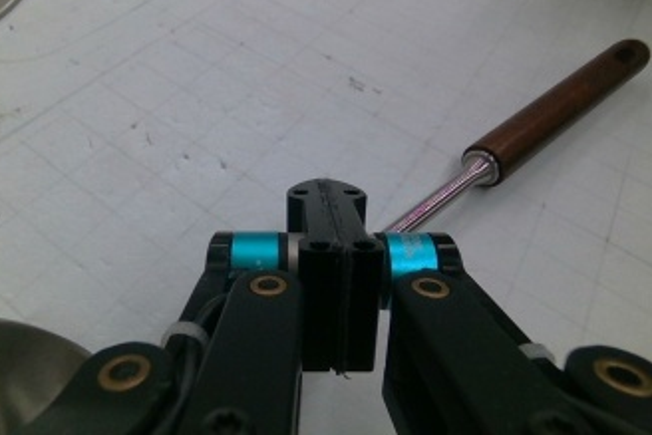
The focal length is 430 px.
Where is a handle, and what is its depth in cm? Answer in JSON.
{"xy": [559, 108], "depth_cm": 17.7}
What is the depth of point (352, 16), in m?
0.223
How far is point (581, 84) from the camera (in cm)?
18.6
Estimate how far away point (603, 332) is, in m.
0.135
